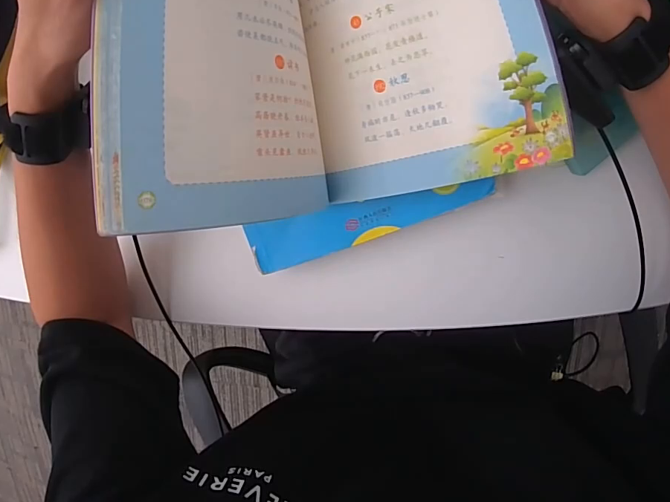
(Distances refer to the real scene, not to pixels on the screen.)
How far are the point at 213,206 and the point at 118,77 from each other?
0.073 meters

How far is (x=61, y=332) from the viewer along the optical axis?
0.970 ft

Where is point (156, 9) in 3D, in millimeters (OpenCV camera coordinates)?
(-76, -104, 167)

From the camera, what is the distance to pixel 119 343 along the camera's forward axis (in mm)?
329

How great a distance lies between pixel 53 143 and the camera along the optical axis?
222mm

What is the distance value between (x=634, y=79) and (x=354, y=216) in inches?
8.00

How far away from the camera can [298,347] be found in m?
0.555

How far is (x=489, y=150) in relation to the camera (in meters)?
0.238

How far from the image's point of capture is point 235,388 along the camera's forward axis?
127.0 centimetres

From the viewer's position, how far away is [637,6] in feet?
0.547

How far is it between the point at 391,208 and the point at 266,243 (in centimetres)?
9.2

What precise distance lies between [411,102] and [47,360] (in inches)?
12.23

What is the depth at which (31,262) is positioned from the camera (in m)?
0.277

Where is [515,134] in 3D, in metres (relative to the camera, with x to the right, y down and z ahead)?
(0.100, -0.059, 0.229)

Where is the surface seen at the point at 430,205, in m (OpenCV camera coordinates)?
(0.065, -0.030, 0.304)

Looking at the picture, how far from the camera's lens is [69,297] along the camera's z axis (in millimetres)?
294

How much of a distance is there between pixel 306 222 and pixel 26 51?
0.212 meters
